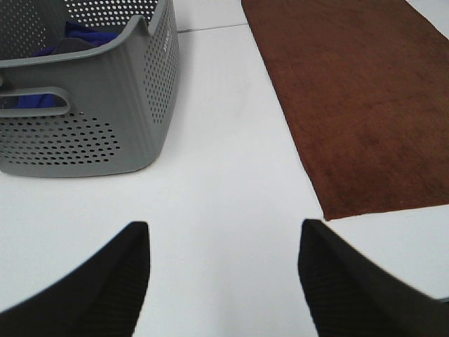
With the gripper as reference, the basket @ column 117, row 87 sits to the left.
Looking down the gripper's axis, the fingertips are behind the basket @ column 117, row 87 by 258 mm.
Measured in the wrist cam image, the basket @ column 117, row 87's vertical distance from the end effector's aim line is 9 mm up.
